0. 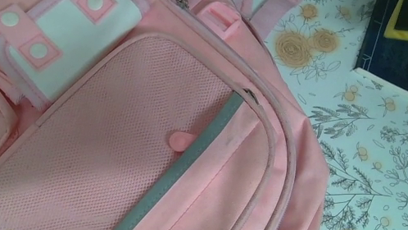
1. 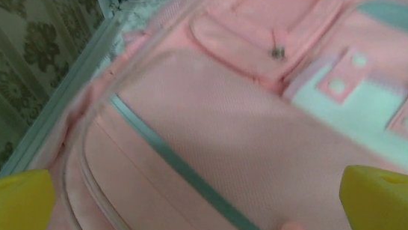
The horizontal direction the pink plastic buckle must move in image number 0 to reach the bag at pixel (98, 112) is left.
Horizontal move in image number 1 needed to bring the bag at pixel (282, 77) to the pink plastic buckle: right.
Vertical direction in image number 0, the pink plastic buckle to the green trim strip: down.
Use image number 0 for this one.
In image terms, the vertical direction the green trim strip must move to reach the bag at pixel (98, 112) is up.
